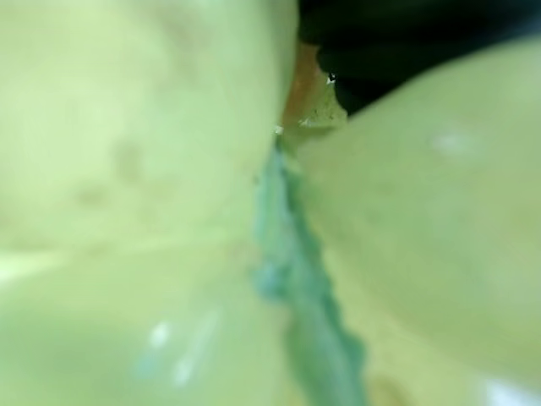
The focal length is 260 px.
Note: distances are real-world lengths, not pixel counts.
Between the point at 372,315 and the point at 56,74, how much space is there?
10.3 centimetres

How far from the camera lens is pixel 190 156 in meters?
0.08

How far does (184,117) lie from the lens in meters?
0.08

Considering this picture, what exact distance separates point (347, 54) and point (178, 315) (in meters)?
0.08

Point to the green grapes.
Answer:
[127, 169]

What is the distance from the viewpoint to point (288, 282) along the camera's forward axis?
8.0cm

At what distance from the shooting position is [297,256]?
0.08 m

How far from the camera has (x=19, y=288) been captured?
66 mm

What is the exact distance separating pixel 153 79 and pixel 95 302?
6.1 cm

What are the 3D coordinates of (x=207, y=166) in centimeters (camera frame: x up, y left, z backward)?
(1.6, 2.2, -8.3)

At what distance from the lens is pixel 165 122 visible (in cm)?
7.7

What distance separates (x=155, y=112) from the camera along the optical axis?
0.08 meters

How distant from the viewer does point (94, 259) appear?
2.96 inches

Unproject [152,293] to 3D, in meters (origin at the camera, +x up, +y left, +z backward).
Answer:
(-0.020, 0.033, -0.072)

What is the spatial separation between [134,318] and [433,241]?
3.13 inches
